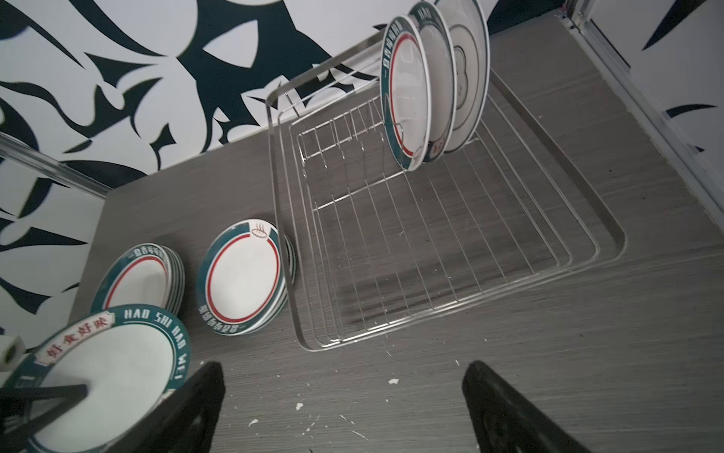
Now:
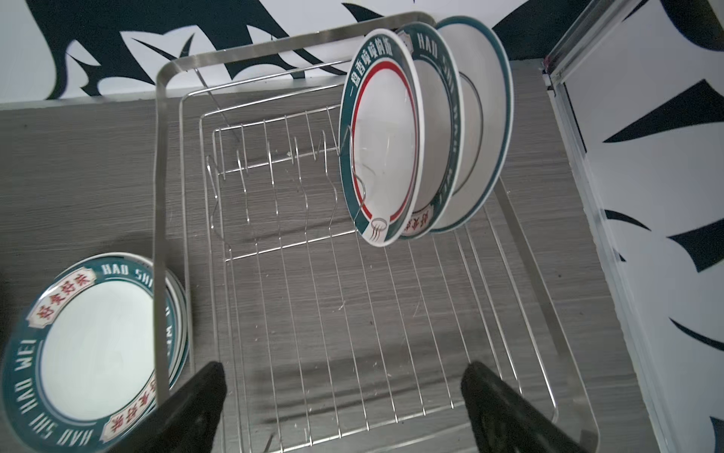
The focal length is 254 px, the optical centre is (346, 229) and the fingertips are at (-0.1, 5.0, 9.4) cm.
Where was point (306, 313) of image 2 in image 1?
[375, 242]
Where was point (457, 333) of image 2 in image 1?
[508, 235]
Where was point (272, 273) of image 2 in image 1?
[347, 220]
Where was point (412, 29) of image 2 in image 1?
[415, 9]
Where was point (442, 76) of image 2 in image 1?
[437, 26]
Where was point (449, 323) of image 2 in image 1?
[499, 229]
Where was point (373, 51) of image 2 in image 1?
[394, 32]
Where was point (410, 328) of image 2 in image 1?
[463, 238]
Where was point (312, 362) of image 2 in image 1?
[384, 276]
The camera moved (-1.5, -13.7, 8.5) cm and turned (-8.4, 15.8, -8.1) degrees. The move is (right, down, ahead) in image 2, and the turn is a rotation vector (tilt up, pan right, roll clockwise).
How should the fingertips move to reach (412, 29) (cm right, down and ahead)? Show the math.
In image 1: (415, 9)
Lens distortion: small, but non-square pixels can throw off triangulation
Depth ≈ 20.5 cm
Right of the camera ≈ 5.4 cm
Down from the camera ≈ -15.2 cm
Offset = (right, down, depth) - fingertips = (5.4, -15.2, 20.5) - (-0.1, 5.0, 9.4) = (5.5, -20.2, 11.1) cm
If I closed now, would that point be between the fingertips? no
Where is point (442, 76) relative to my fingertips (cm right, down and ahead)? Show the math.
In image 1: (437, 26)
Lens distortion: small, but non-square pixels can throw off triangulation
Depth ≈ 18.7 cm
Right of the camera ≈ 7.2 cm
Down from the camera ≈ -10.6 cm
Offset = (right, down, depth) - fingertips = (7.2, -10.6, 18.7) - (-0.1, 5.0, 9.4) = (7.3, -15.6, 9.3) cm
If I closed now, would that point be between the fingertips? no
